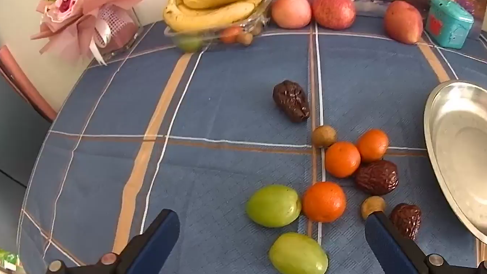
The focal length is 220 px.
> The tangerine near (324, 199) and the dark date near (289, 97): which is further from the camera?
dark date
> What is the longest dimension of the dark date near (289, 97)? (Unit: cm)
5.4
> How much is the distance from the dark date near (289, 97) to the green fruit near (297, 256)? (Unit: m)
0.171
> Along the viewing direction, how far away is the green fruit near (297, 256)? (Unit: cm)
16.1
